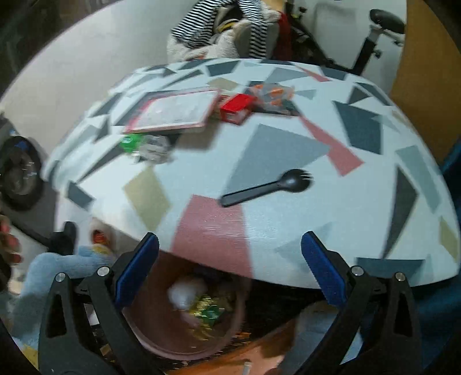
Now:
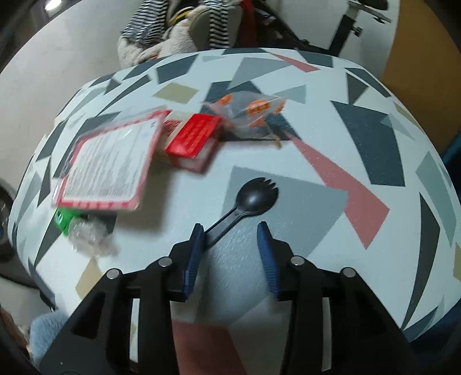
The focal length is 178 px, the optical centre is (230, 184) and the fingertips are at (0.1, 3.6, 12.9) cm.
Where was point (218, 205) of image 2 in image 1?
[247, 139]
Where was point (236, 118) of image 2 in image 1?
[264, 96]
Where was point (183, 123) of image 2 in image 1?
[231, 97]
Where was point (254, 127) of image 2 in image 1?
[274, 105]
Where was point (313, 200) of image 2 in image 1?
[305, 144]
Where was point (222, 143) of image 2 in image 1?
[253, 112]
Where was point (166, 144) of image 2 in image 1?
[220, 105]
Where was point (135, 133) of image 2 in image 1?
[200, 96]
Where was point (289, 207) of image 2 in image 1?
[290, 145]
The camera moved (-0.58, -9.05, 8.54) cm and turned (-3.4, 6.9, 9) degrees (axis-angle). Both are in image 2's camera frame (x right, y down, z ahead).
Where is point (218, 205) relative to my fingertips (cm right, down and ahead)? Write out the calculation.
In image 1: (247, 139)
Lens distortion: small
With the camera's turn undone = (247, 139) rotated by (3.4, -6.9, -9) degrees = (218, 127)
Parallax in y = 127 − 205 = -78 px
Pixels from centre = 127 − 184 = -57 px
Depth = (focal length × move down − pixels from centre × move ahead) / parallax = (178 × (-9.05) − (-57) × 8.54) / (-78) = (-1610.9 − (-486.78)) / (-78) = -1124.12 / (-78) = 14.4 cm
Right of the camera = (x − centre x) × depth / focal length = (218 − 230) × 14.4 / 178 = -1.0 cm
Down from the camera = (y − centre y) × depth / focal length = (205 − 184) × 14.4 / 178 = 1.7 cm
Offset = (right, down, depth) − fingertips = (-1.0, 1.7, 14.4) − (0.1, 3.6, 12.9) = (-1.1, -1.9, 1.5) cm
Between the fingers? no
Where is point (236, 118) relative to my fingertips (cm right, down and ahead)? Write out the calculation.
In image 1: (264, 96)
Lens distortion: too large to triangulate
Depth by eye ≈ 14.7 cm
Right of the camera ≈ 0.5 cm
Down from the camera ≈ -5.7 cm
Offset = (right, down, depth) − fingertips = (0.5, -5.7, 14.7) − (0.1, 3.6, 12.9) = (0.4, -9.3, 1.8) cm
Between the fingers? no
